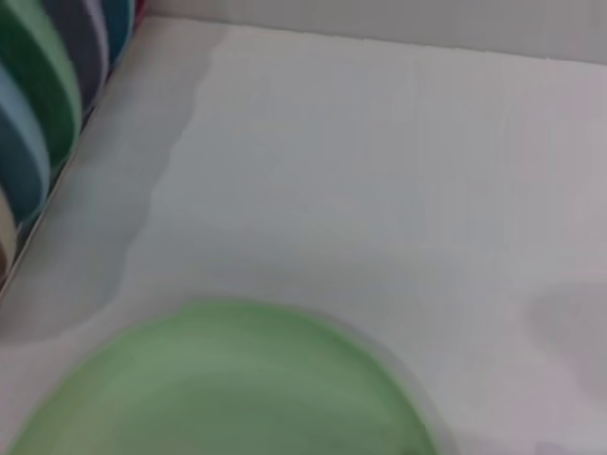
- camera range to pixel (425, 368): 26.3 cm
- farther target (pixel (260, 27), pixel (554, 251)): pixel (260, 27)
- dist pixel (402, 83) to pixel (554, 251): 13.6 cm
- 3D dist pixel (438, 193) to pixel (490, 360): 9.2 cm
- range to pixel (490, 360): 26.1 cm
- depth at pixel (212, 275): 30.3 cm
- pixel (402, 83) depth from viewpoint: 35.0 cm
